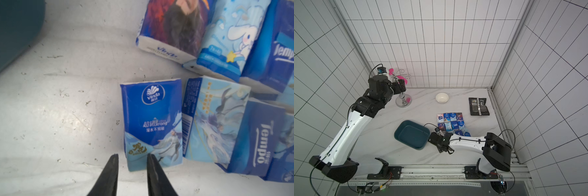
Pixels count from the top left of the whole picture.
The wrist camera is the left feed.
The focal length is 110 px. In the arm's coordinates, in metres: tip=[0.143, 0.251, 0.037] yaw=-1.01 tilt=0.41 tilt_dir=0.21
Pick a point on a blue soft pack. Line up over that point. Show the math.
Blue soft pack: pixel (151, 118)
Spot straight below the gripper: (134, 160)
Offset right in the image ≈ 0.013 m
Offset up in the image ≈ 0.036 m
Image right, in the arm's axes = (cos(yaw), sin(yaw)) = (cos(-1.01), sin(-1.01)) = (0.532, -0.847)
Image up, in the arm's axes = (-sin(yaw), cos(yaw)) = (0.847, 0.532)
Move = offset right × image right + offset up × image up = 0.013 × (0.532, -0.847) + 0.036 × (0.847, 0.532) = (0.037, 0.008) m
Target = tip + move = (0.143, 0.251) + (0.037, 0.008) = (0.180, 0.259) m
Length of the move = √(0.037² + 0.008²) = 0.038 m
Lined up already (within 0.02 m)? 0.038 ≥ 0.02, so no
